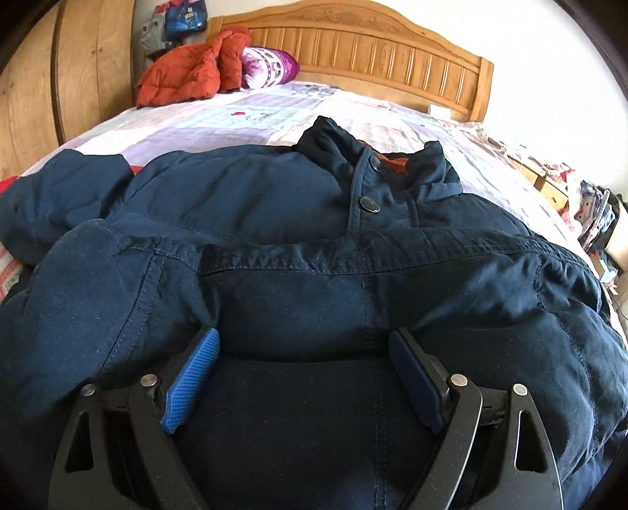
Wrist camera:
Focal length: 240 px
Which has more distance from the camera: point (502, 197) or point (333, 186)? Answer in JSON. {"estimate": "point (502, 197)"}
Which one is closer up, point (372, 263) or point (471, 136)? Answer in JSON. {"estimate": "point (372, 263)"}
Range to point (128, 373)? Answer in cm. Answer in JSON. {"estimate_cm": 7.9}
Depth estimate for point (437, 347), please. Answer in cm. Answer in JSON. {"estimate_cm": 10.1}
Depth estimate for point (330, 87), please. Answer in cm. Answer in JSON. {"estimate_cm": 118.2}
how far is it point (330, 87) to point (437, 347)
Answer in cm. Answer in JSON. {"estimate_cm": 156.5}
Q: distance between point (471, 136) and point (128, 373)? Answer in cm. Answer in JSON. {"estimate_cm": 157.9}
